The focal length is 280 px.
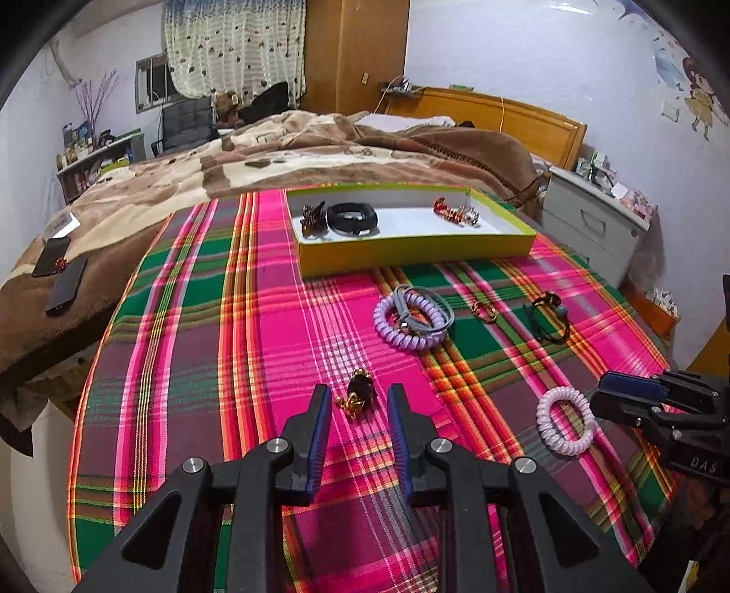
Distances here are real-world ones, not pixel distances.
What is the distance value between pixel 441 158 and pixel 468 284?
89.7 centimetres

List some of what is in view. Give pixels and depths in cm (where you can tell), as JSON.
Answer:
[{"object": "brown blanket", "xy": [319, 151], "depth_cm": 89.6}, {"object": "bead", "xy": [550, 316], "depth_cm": 22.5}, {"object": "gold ring", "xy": [483, 313]}, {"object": "grey cord", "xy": [413, 316]}, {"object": "yellow-rimmed tray", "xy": [410, 257], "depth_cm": 25.4}, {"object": "pale pink coil band", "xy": [566, 426]}]

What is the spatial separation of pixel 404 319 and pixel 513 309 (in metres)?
0.12

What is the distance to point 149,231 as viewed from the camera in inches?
14.77

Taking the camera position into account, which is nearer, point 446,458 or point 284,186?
point 446,458

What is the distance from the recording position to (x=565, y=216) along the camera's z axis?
732mm

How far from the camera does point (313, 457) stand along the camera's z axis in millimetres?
78

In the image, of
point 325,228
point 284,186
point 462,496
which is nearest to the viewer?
point 462,496

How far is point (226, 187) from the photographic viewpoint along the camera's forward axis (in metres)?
0.59

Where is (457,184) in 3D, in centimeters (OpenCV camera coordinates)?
(26.4, -37.4, 68.2)

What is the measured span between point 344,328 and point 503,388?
0.387ft

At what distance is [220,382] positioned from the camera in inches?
6.08

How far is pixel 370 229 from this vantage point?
301mm

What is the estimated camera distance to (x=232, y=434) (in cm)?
13.2

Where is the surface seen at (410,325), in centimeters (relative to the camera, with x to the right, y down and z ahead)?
(3.3, 0.5, 18.8)

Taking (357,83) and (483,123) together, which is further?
(357,83)

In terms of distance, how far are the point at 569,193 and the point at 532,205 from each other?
149 mm

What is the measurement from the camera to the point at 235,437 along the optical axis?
13.1 cm
